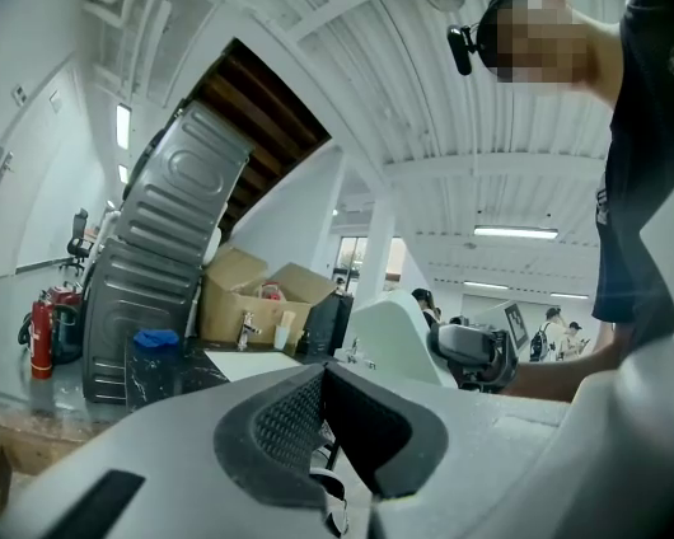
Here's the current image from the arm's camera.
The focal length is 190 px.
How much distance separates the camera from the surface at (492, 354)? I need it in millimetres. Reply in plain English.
The camera sees the surface at (492, 354) at a depth of 156 mm.
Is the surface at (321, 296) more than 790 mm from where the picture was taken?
Yes
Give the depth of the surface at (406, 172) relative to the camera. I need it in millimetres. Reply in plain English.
The surface at (406, 172) sits 1996 mm from the camera.
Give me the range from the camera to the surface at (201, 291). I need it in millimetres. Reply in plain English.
The surface at (201, 291) is at a depth of 1008 mm.
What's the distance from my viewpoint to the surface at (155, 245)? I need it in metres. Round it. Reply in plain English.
Looking through the camera, the surface at (155, 245) is about 0.70 m away.
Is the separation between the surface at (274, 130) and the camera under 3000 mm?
Yes
